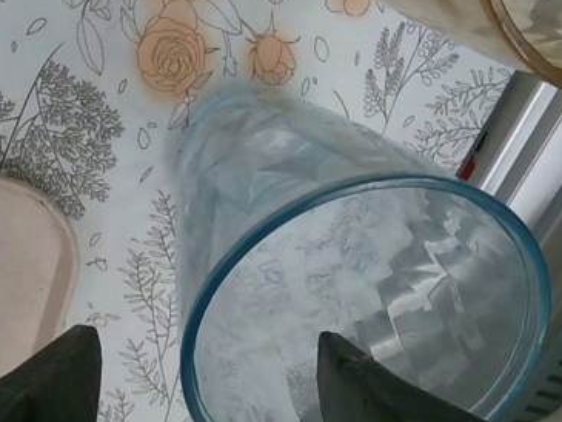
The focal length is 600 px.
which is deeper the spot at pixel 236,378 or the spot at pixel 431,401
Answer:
The more distant is the spot at pixel 236,378.
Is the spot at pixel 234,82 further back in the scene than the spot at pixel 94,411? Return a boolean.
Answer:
True
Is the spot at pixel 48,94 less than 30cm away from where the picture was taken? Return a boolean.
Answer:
True
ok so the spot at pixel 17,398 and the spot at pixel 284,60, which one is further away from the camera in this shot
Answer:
The farther one is the spot at pixel 284,60.
